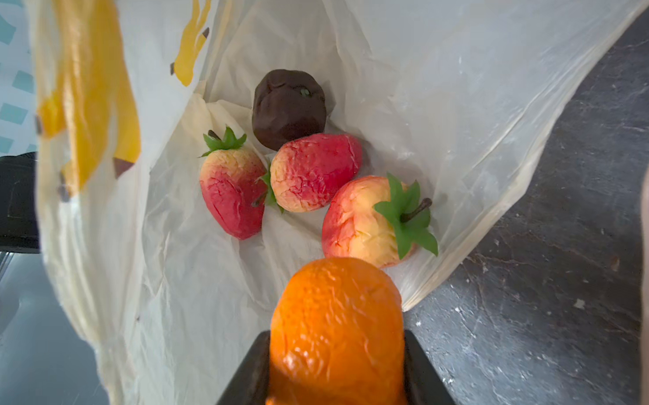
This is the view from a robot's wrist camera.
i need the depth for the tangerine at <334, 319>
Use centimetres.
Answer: 7.4 centimetres
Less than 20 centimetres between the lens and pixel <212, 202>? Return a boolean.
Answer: false
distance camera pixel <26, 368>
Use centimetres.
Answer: 50.7 centimetres
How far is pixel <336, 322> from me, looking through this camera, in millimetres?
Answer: 74 millimetres
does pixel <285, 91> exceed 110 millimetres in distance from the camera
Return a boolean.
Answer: true
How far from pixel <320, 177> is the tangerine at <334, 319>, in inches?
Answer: 5.5 inches
